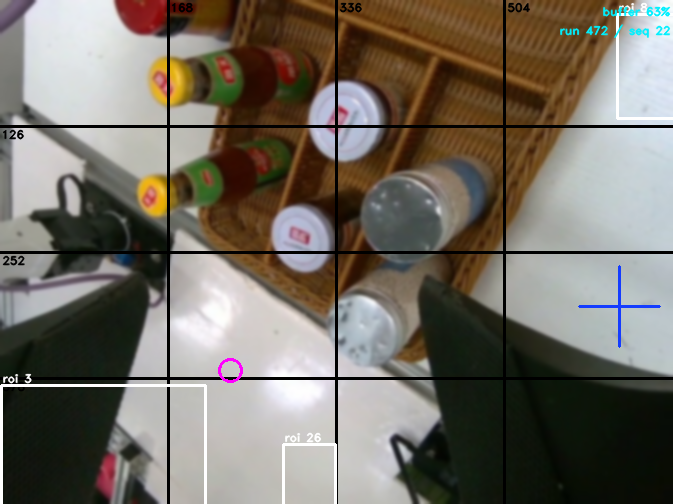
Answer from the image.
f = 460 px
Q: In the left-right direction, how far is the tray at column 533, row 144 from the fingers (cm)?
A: right by 17.3
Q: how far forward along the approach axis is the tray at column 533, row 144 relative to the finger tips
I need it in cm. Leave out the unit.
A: 17.5
